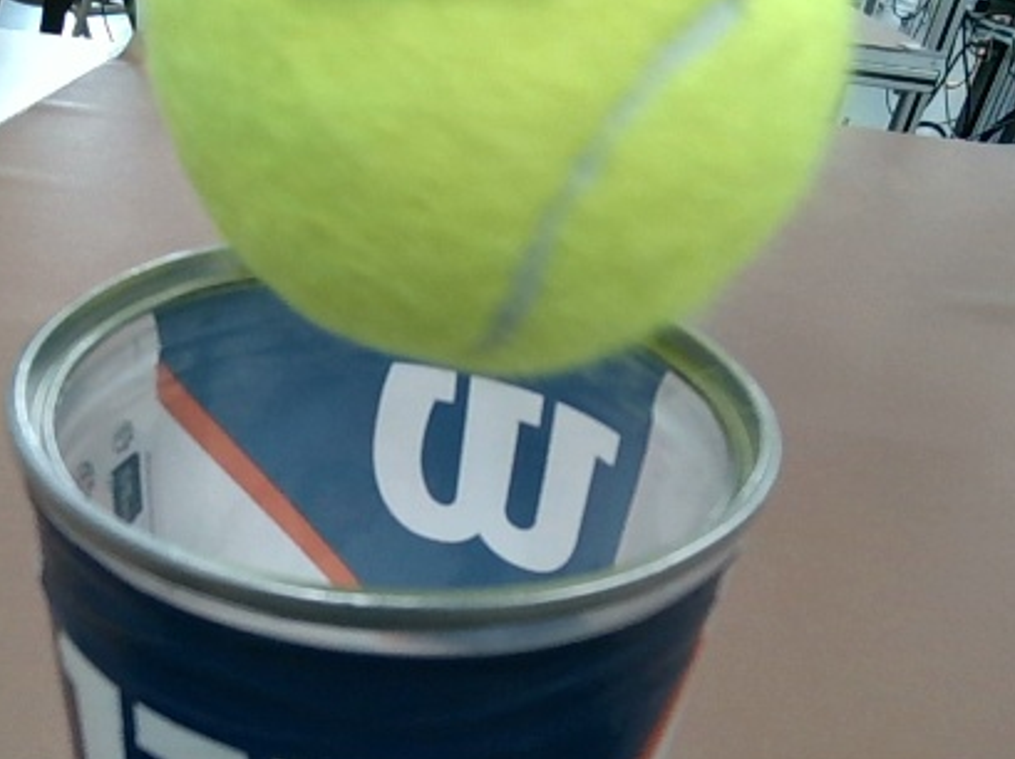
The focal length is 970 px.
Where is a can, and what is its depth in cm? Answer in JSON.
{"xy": [378, 599], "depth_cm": 7.6}
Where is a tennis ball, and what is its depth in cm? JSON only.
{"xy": [495, 157], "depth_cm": 7.8}
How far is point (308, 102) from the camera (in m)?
0.080
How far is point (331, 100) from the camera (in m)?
0.079
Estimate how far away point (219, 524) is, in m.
0.133
